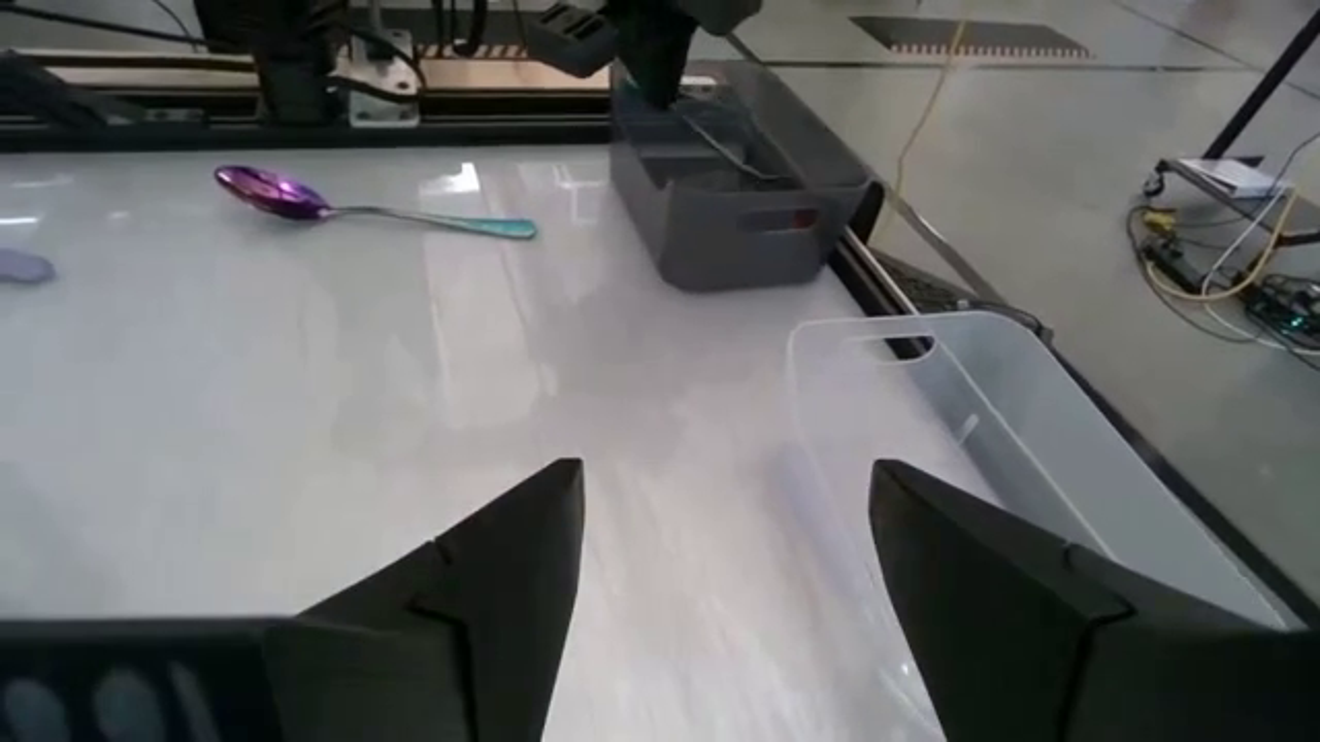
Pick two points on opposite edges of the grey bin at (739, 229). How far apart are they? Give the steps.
Real size ≈ 19.1 cm
Edge pixels: (613, 181), (867, 170)
Size in the image = √((867 − 613)² + (181 − 170)²) = 254 px
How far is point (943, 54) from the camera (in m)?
3.428
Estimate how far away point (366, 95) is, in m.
0.534
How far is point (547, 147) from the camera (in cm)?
57.9
